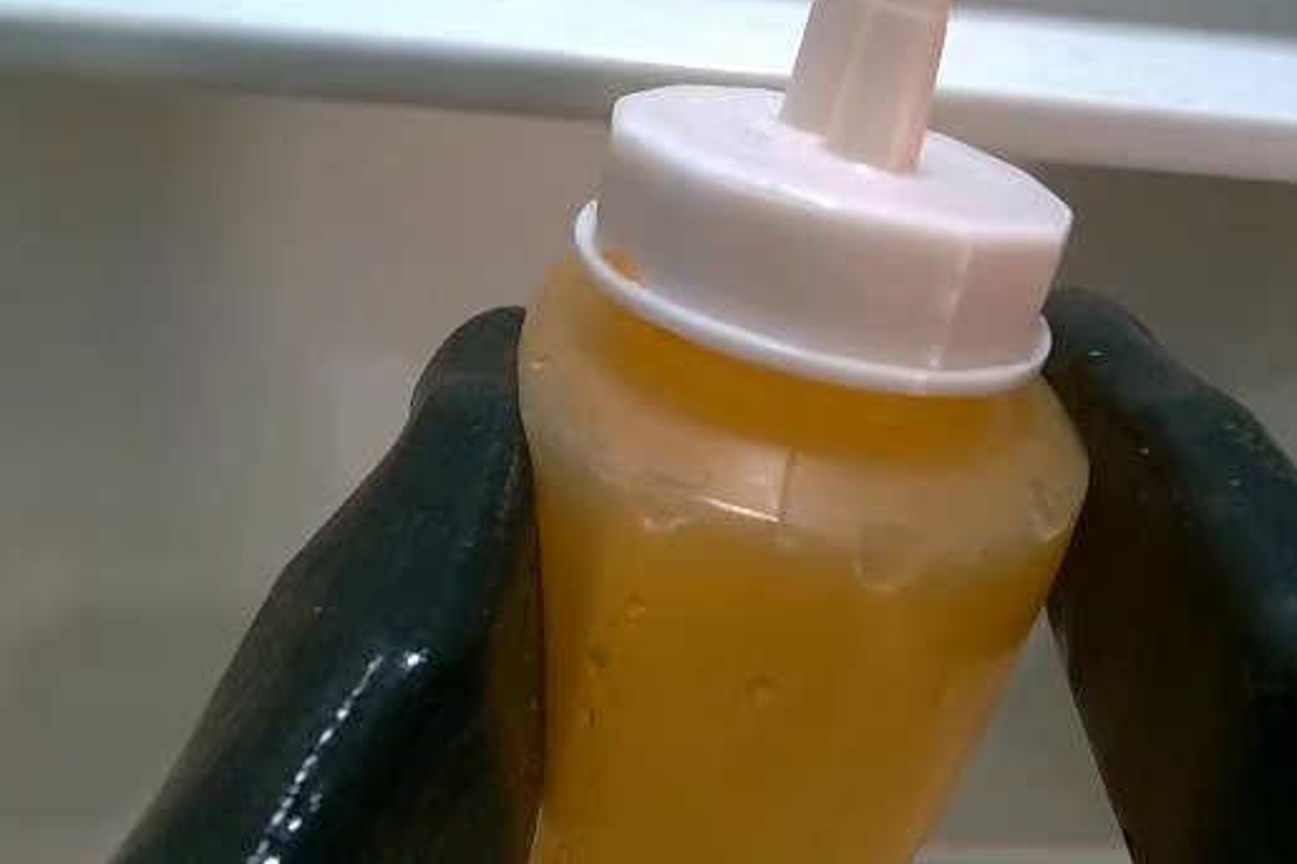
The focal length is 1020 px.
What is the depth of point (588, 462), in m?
0.064
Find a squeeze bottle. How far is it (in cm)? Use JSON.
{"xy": [812, 469], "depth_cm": 6.3}
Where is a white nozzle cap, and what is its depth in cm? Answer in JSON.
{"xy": [802, 230], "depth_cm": 5.9}
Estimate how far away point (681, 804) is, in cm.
7.4
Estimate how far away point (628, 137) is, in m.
0.065
